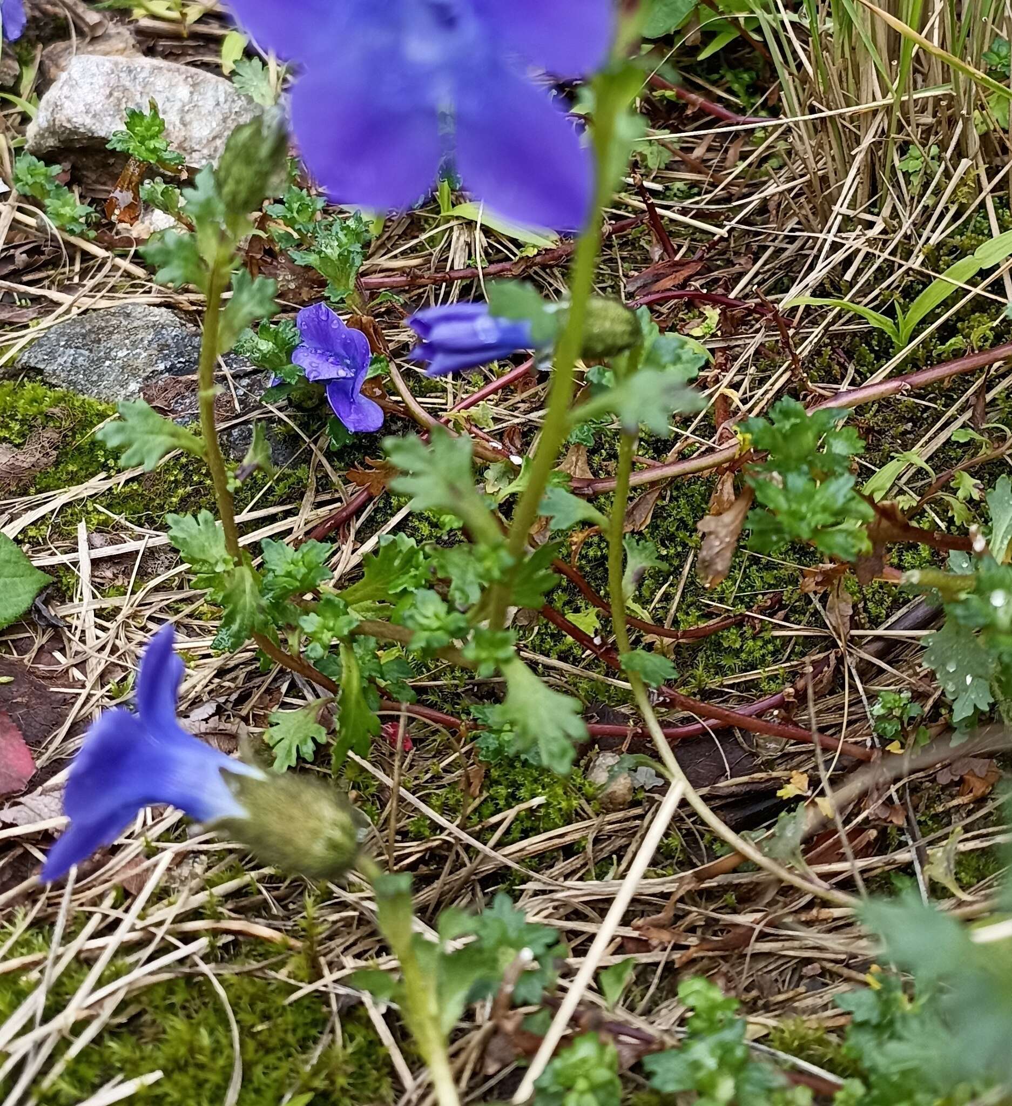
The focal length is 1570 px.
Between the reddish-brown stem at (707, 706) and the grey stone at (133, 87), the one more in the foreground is the reddish-brown stem.
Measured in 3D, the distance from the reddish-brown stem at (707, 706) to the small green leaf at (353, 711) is 0.074 m.
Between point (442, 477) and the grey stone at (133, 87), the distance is 0.251 m.
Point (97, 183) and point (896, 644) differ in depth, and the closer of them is point (896, 644).
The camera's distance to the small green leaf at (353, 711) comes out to 0.304 m.
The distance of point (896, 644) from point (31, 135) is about 0.285 m.
